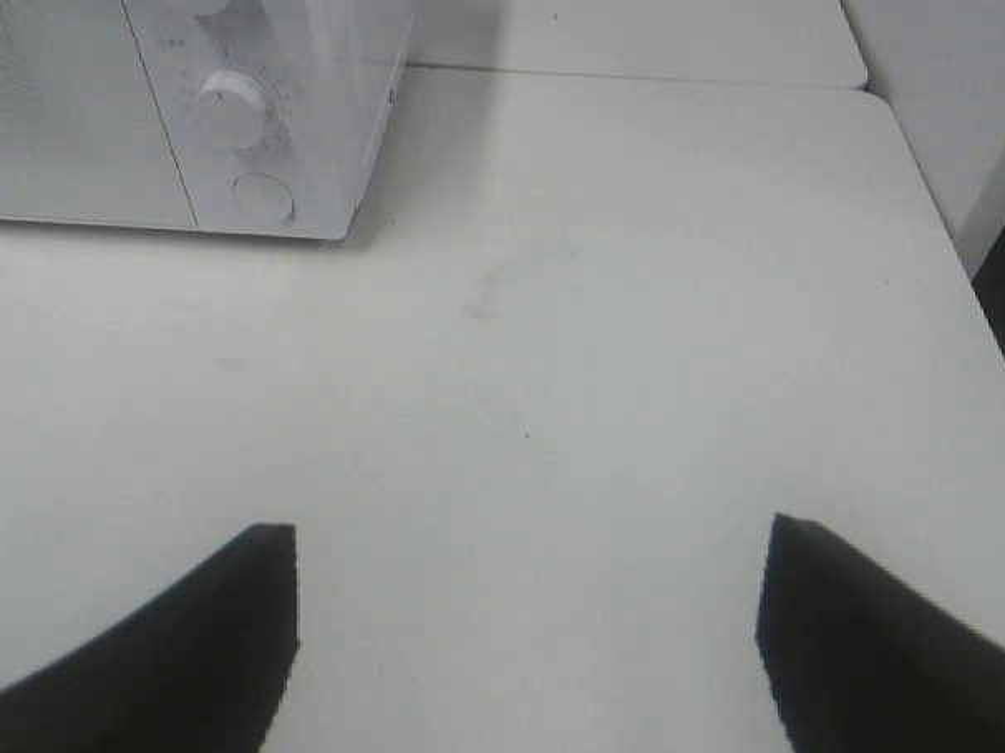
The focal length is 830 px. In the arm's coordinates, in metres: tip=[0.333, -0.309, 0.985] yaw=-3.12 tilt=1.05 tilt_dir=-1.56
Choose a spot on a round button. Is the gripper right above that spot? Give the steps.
Round button: pixel (262, 198)
Going straight down, the gripper lands: below the picture
Gap right in the picture ≈ -0.149 m
Gap up in the picture ≈ 0.346 m
Picture right, in the arm's axes = (cos(yaw), sin(yaw)) = (cos(-3.12), sin(-3.12)) = (-1.000, -0.022)
Picture up, in the arm's axes = (-sin(yaw), cos(yaw)) = (0.022, -1.000)
Move = gap right × picture right + gap up × picture up = -0.149 × (-1.000, -0.022) + 0.346 × (0.022, -1.000) = (0.157, -0.343) m
Target = tip + move = (0.333, -0.309) + (0.157, -0.343) = (0.490, -0.652) m
Distance to move = √(0.157² + (-0.343)²) = 0.377 m
Lined up (within 0.02 m)? 0.377 ≥ 0.02, so no
